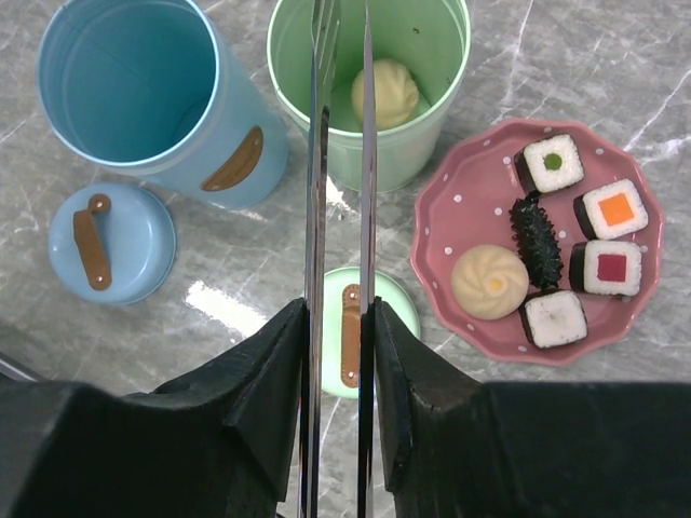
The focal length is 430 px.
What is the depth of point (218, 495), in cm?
6.3
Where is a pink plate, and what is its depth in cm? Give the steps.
Location: (464, 204)
Edge pixels: (416, 232), (659, 250)
Apparent size = √((659 − 416)² + (250 − 232)²) = 244 px
Physical size ≈ 18.9 cm
Depth = focal length × physical size / apparent size = 430 × 18.9 / 244 = 33.3 cm
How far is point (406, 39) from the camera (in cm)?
29.1
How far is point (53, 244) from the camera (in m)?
0.36
